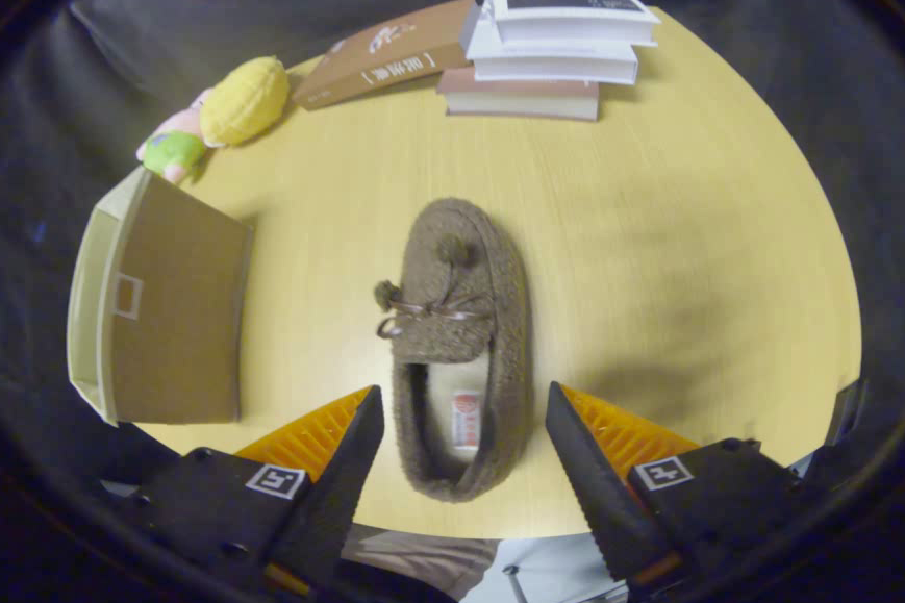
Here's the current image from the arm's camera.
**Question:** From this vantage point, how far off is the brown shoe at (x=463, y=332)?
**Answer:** Somewhere near 18.5 centimeters.

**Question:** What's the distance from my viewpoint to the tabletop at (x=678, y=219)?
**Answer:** Roughly 24.3 centimeters from the viewpoint.

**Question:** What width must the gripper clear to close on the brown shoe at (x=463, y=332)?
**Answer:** My estimate is 8.8 centimeters.

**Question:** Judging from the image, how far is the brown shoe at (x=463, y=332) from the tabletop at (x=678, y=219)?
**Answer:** Close to 20.5 centimeters.

